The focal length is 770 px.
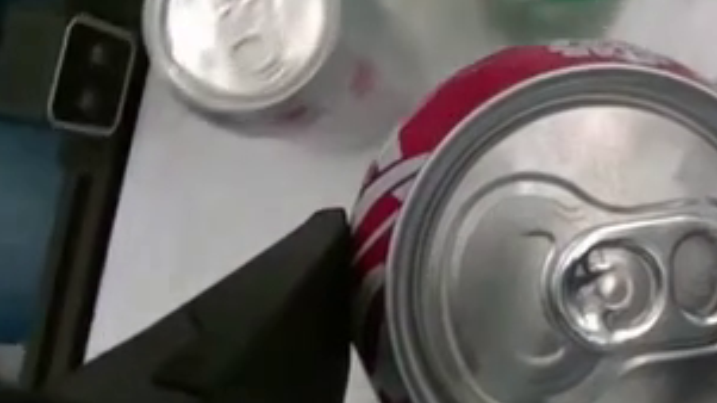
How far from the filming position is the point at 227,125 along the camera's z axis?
23.3 cm

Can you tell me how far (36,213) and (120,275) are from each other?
0.419 ft

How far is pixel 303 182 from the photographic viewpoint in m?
0.348

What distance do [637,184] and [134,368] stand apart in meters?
0.059

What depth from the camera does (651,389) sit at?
9.1 centimetres

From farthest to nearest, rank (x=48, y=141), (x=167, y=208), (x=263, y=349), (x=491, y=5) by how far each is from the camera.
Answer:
1. (x=48, y=141)
2. (x=167, y=208)
3. (x=491, y=5)
4. (x=263, y=349)

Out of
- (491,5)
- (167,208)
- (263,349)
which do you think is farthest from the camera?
(167,208)

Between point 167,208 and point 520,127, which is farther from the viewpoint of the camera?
point 167,208

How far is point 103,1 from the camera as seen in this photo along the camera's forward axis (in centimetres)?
33.6

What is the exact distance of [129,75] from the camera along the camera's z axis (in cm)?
34.8

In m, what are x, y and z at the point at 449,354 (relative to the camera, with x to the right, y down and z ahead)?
(0.011, 0.018, 0.094)

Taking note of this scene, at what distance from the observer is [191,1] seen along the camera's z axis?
224mm

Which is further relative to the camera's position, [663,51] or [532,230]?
[663,51]

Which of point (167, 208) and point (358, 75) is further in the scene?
point (167, 208)

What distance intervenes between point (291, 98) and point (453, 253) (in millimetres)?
133

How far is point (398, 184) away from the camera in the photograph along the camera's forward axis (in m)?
0.100

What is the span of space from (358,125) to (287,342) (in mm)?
193

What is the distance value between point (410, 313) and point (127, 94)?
0.285m

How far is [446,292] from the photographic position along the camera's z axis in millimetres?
94

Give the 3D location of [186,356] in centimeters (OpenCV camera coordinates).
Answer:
(-1.4, 1.3, 7.2)

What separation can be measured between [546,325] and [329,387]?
26 mm

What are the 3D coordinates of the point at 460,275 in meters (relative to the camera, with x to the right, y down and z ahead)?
(0.013, 0.009, 0.094)

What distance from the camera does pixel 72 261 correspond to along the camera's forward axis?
0.368 m
